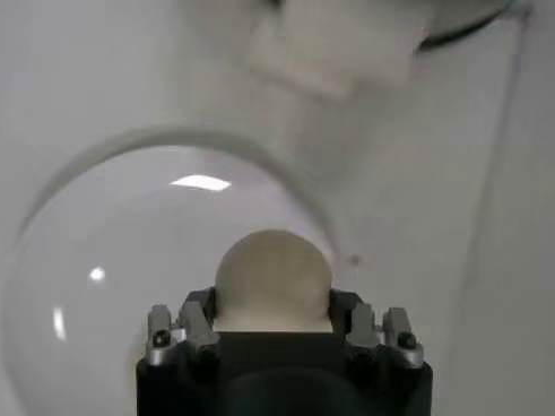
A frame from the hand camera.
distance from camera to the surface at (x=428, y=292)? No need to be exact. Tell me briefly.
Answer: Close to 478 millimetres.
Assess if the surface at (x=470, y=36) is at a larger distance from the camera than the surface at (x=328, y=344).
Answer: Yes
Depth of the surface at (x=85, y=354) from the viewer? No need to be exact. Tell me briefly.
Answer: I'd say 354 millimetres.
The surface at (x=470, y=36) and the surface at (x=454, y=162): distance? No need to be exact. Tell me briefly.
Answer: Just about 159 millimetres.
